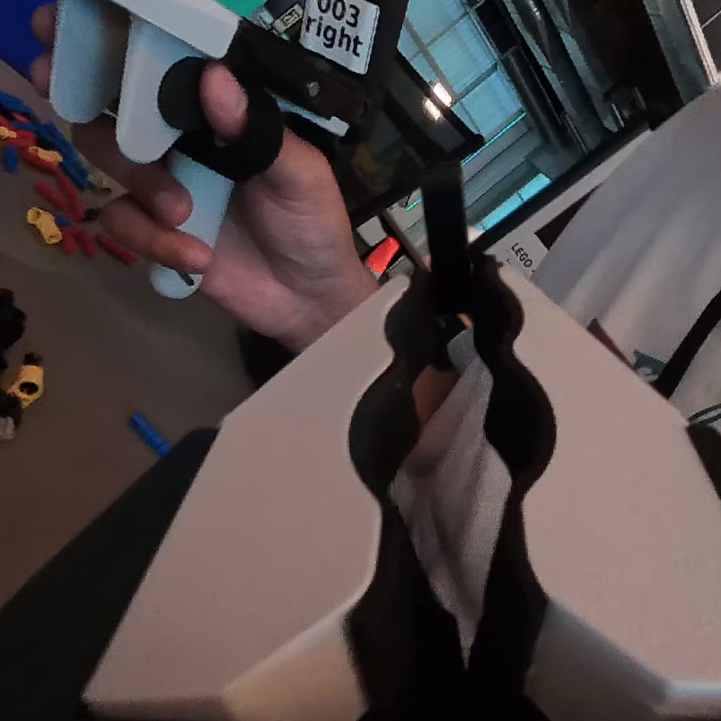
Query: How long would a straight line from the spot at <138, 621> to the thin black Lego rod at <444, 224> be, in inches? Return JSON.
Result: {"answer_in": 3.4}
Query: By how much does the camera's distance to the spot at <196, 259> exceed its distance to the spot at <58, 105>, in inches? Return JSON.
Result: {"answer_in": 2.0}
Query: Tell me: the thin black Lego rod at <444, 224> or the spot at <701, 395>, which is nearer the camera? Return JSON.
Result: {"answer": "thin black Lego rod at <444, 224>"}
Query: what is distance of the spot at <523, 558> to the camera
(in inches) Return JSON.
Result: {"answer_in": 2.9}
